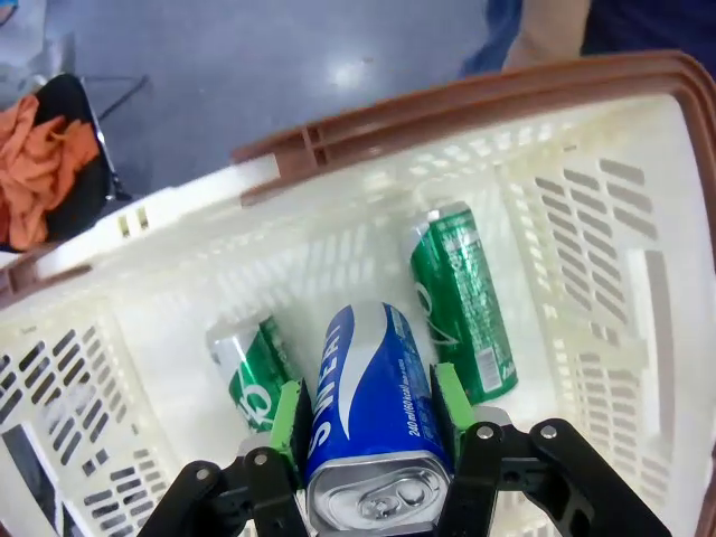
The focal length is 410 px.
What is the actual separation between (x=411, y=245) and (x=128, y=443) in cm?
27.1

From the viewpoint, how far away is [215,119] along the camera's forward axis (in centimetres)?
95.7

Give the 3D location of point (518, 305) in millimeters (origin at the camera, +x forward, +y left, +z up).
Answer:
(288, -125, -22)

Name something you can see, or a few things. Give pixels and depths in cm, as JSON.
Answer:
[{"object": "blue can", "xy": [375, 404], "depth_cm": 12.2}]

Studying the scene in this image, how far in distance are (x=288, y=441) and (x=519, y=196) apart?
0.23 metres

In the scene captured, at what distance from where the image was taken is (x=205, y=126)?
0.96m

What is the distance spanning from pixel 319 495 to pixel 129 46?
128.2 cm

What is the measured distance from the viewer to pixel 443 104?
0.318 feet

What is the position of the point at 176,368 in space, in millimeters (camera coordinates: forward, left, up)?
(296, 140, -72)

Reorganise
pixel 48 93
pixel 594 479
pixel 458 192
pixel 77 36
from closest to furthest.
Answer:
1. pixel 594 479
2. pixel 458 192
3. pixel 48 93
4. pixel 77 36

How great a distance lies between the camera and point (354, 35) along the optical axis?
3.110ft

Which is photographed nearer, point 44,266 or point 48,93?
point 44,266

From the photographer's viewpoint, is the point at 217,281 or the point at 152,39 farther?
the point at 152,39

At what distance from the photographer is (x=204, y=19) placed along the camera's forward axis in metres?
0.93

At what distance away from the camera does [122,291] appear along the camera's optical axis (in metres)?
0.29

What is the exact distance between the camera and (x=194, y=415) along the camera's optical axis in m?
0.30

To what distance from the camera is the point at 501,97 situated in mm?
97

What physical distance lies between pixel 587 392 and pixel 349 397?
0.719 feet
